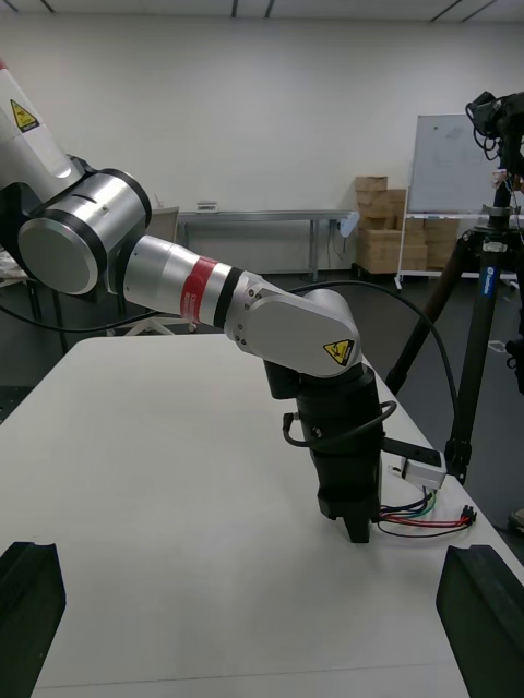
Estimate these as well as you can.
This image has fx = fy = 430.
The camera sees point (243, 419) at a depth of 0.8 m.
Between point (195, 33) and point (27, 636), the one more in the foreground is point (27, 636).
From the viewpoint of this photo, point (392, 536) is 0.5 m away.
The depth of point (383, 340) is 3.4 m.
Point (67, 29) appears at a camera distance of 4.3 m.
The Euclidean distance from point (383, 340) to point (67, 29) measures 4.4 m.
The depth of point (288, 225) is 5.0 m.
